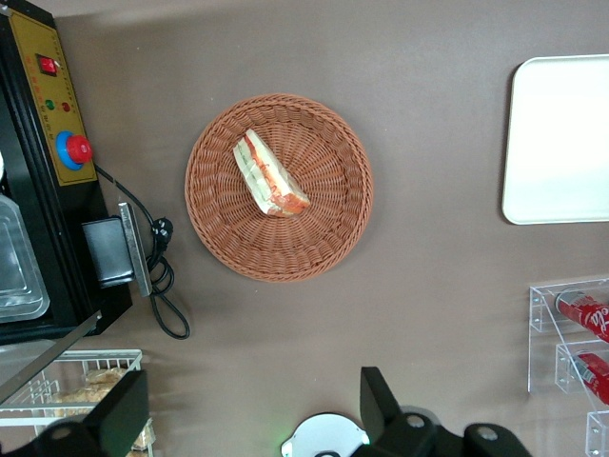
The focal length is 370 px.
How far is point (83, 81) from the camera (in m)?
0.578
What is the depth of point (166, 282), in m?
0.650
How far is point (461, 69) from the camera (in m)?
0.581
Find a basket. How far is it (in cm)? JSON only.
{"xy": [218, 238], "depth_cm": 60.3}
